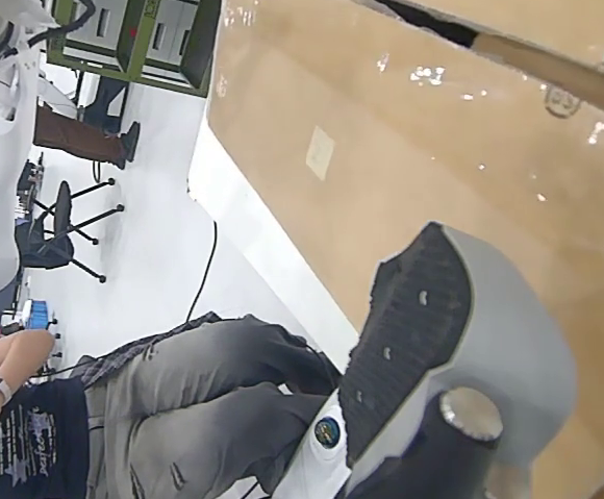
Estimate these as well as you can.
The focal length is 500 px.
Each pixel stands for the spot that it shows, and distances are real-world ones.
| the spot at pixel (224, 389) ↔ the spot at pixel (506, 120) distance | 93.6 centimeters |
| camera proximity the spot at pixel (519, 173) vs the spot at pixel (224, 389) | the spot at pixel (519, 173) |
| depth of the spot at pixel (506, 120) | 15.8 centimeters |
